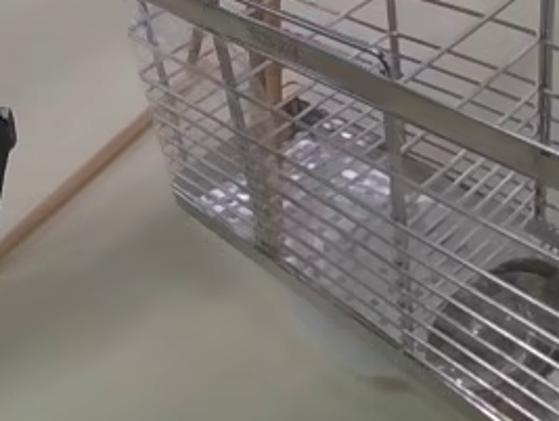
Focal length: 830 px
<question>what depth is the point at column 432, row 380 at
[inches] Tell me briefly.</question>
<answer>From the lens, the point at column 432, row 380 is about 12 inches away.</answer>
<question>what depth is the point at column 264, row 72 at
[inches] Tell me briefly.</question>
<answer>The camera sees the point at column 264, row 72 at a depth of 12 inches.</answer>
<question>how far away is the point at column 107, row 250 from the camera in this shot
[inches] Tell me briefly.</question>
<answer>Along the camera's viewing axis, the point at column 107, row 250 is 15 inches out.</answer>
